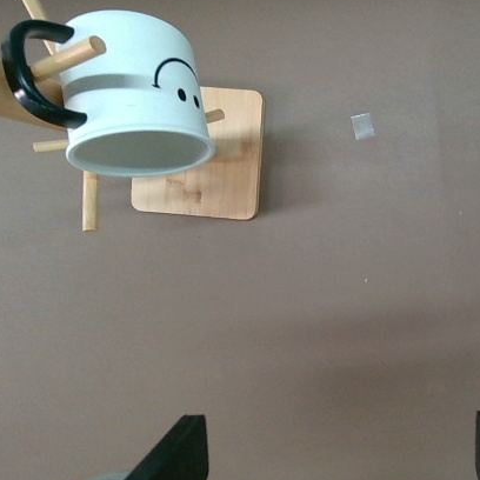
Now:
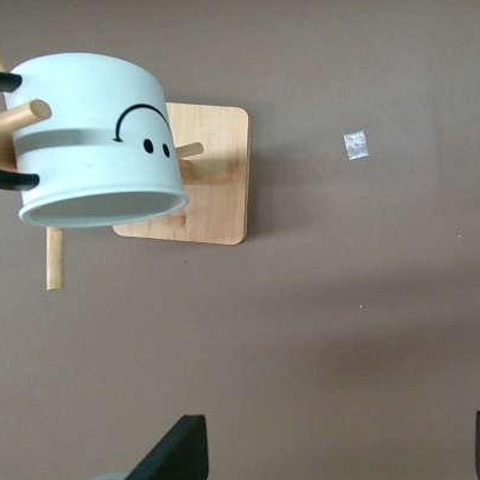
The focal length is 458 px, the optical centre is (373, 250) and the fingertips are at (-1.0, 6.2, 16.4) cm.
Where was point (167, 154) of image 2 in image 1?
[196, 105]
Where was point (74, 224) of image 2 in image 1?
[108, 171]
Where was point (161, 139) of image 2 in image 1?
[192, 91]
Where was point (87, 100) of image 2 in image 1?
[131, 50]
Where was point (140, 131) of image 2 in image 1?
[175, 81]
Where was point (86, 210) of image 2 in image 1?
[120, 158]
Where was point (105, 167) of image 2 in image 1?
[144, 108]
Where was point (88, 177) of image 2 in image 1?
[130, 115]
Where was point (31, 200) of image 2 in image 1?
[78, 136]
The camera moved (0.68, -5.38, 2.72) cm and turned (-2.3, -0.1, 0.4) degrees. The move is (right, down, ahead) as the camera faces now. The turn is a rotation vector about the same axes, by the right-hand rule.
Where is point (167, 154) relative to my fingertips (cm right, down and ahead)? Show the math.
In image 1: (196, 105)
Lens distortion: small
Without the rotation = (196, 105) rotated by (2.3, 0.1, -0.4) degrees = (193, 86)
Shift in y = 86 − 154 = -68 px
Pixels from centre = 86 − 250 = -164 px
Depth = (focal length × move down − pixels from centre × move ahead) ÷ shift = (458 × (-5.38) − (-164) × 2.72) ÷ (-68) = (-2464.04 − (-446.08)) ÷ (-68) = -2017.96 ÷ (-68) = 29.7 cm
Right of the camera = (x − centre x) × depth ÷ focal length = (167 − 373) × 29.7 ÷ 458 = -13.4 cm
Down from the camera = (y − centre y) × depth ÷ focal length = (154 − 250) × 29.7 ÷ 458 = -6.2 cm
Offset = (right, down, depth) − fingertips = (-13.4, -6.2, 29.7) − (-1.0, 6.2, 16.4) = (-12.4, -12.4, 13.3) cm
Between the fingers? no
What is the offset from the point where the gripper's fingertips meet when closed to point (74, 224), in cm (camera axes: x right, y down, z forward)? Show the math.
In image 1: (108, 171)
Lens distortion: small
Without the rotation = (108, 171) rotated by (2.3, 0.1, -0.4) degrees = (106, 154)
Shift in y = 154 − 224 = -70 px
Pixels from centre = 154 − 250 = -96 px
Depth = (focal length × move down − pixels from centre × move ahead) ÷ shift = (458 × (-5.38) − (-96) × 2.72) ÷ (-70) = (-2464.04 − (-261.12)) ÷ (-70) = -2202.92 ÷ (-70) = 31.5 cm
Right of the camera ≈ -20.8 cm
Down from the camera ≈ -1.9 cm
Offset = (right, down, depth) − fingertips = (-20.8, -1.9, 31.5) − (-1.0, 6.2, 16.4) = (-19.8, -8.1, 15.1) cm
Between the fingers? no
